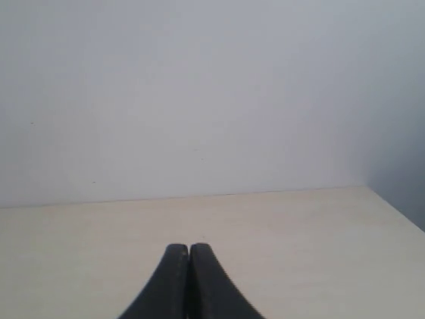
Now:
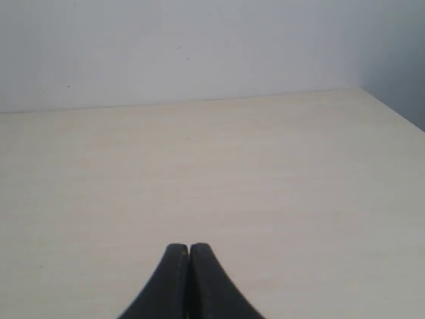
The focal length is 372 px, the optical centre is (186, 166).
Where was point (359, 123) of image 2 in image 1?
[362, 224]
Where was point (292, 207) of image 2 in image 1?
[300, 316]
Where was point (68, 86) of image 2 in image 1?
[91, 181]
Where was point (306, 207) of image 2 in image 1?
[313, 316]
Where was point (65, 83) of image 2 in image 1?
[88, 179]
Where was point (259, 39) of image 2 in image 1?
[265, 143]
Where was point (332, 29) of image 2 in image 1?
[331, 135]
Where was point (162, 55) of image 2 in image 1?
[177, 156]
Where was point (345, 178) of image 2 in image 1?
[350, 285]
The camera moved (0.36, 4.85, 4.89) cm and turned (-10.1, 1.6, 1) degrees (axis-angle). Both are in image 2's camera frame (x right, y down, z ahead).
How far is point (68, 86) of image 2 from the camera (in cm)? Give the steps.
Same point in image 1: (91, 181)
Lens distortion: small
Corrected for the turn = (91, 181) rotated by (10.1, -1.6, -1) degrees = (79, 117)
Disparity in y = 117 − 86 = 31 px
Pixels from centre = 117 − 166 = -49 px
Depth = (focal length × move down − pixels from centre × move ahead) / disparity = (372 × 4.85 − (-49) × 4.89) / 31 = (1804.2 − (-239.61)) / 31 = 2043.81 / 31 = 65.9 cm
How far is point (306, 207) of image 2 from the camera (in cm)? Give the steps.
Same point in image 1: (313, 316)
Lens distortion: small
Corrected for the turn = (313, 316) rotated by (10.1, -1.6, -1) degrees = (297, 241)
Disparity in y = 241 − 207 = 34 px
Pixels from centre = 241 − 166 = 75 px
Depth = (focal length × move down − pixels from centre × move ahead) / disparity = (372 × 4.85 − 75 × 4.89) / 34 = (1804.2 − 366.75) / 34 = 1437.45 / 34 = 42.3 cm
